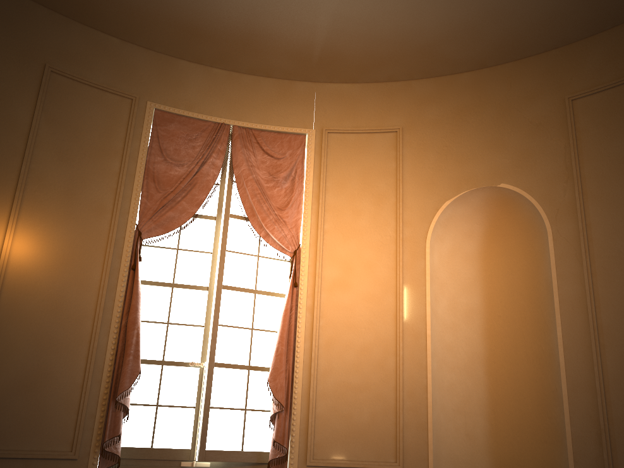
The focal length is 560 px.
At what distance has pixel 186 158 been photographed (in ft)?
15.5

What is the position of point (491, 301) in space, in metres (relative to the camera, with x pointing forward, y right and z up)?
(4.58, 1.49, -0.56)

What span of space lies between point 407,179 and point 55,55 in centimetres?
294

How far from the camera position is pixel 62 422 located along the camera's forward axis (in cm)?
376

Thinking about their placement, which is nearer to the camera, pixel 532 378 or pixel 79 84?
pixel 532 378

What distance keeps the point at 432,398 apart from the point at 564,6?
3065 mm

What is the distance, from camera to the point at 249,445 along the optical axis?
4212mm

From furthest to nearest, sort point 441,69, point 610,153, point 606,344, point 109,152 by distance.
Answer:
1. point 441,69
2. point 109,152
3. point 610,153
4. point 606,344

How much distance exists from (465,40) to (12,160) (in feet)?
11.6

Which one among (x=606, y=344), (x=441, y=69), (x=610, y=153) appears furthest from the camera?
(x=441, y=69)

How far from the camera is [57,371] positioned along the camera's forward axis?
12.6 feet

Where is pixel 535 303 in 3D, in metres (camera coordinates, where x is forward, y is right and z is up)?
(4.31, 1.76, -0.55)

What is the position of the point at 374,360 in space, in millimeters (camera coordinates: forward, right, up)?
(4242, 477, -975)

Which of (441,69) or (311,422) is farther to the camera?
(441,69)

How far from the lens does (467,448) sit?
418 cm

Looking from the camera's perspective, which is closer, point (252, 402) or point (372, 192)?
point (252, 402)

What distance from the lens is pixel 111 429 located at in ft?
12.5

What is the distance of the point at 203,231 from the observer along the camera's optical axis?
4768 mm

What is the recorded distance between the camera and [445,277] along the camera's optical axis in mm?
4604

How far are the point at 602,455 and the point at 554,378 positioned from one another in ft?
2.10

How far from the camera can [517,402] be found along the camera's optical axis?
4216 mm

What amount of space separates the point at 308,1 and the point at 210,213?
6.09 ft

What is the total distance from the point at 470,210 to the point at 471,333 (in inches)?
40.6
